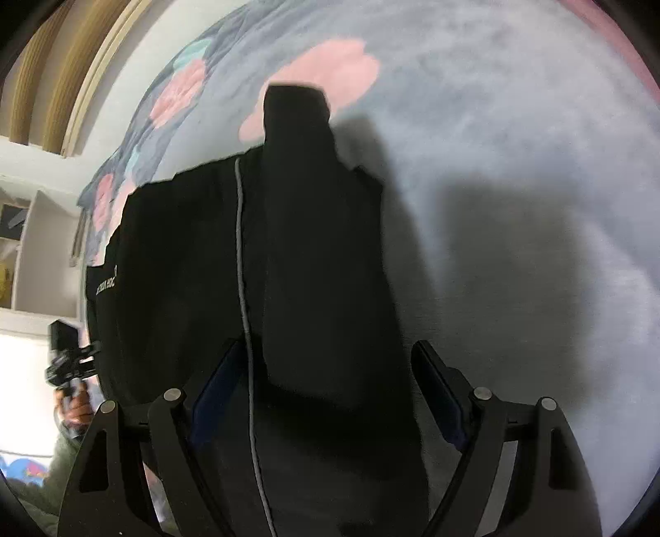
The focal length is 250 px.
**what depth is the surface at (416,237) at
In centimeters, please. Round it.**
~13 cm.

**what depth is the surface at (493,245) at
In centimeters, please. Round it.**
~11 cm.

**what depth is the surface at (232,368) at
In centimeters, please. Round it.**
~10 cm.

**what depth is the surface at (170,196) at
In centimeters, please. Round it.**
~16 cm.

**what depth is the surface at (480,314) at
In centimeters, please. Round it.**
~11 cm.

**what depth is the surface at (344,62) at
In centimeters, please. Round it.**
~18 cm.

